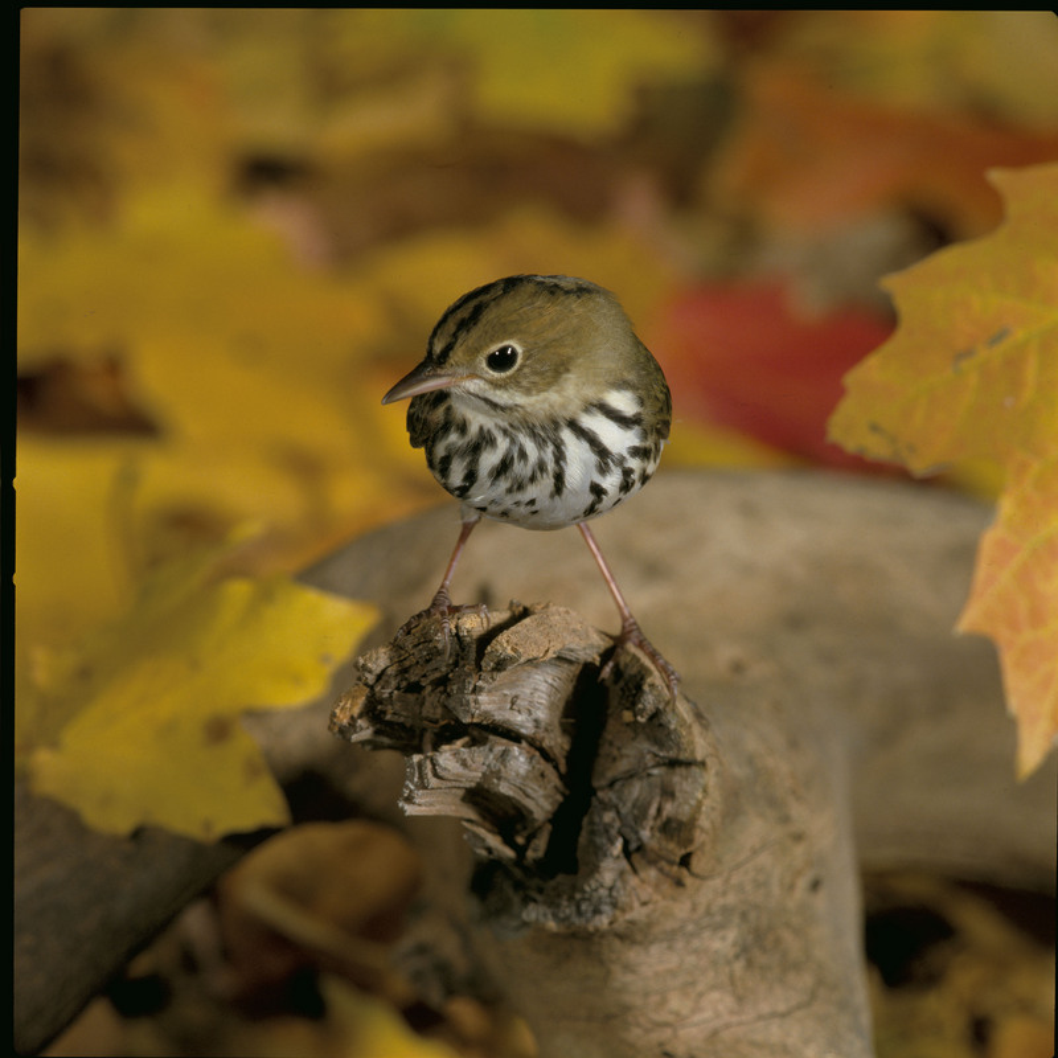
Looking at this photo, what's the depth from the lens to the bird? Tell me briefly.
About 33.5 centimetres from the camera.
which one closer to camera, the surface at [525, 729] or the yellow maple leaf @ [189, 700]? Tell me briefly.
It's the surface at [525, 729].
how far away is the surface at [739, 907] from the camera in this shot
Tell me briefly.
38.6 centimetres or so.
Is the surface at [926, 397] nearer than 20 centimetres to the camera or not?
No
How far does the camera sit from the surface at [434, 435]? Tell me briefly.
34.1 centimetres.
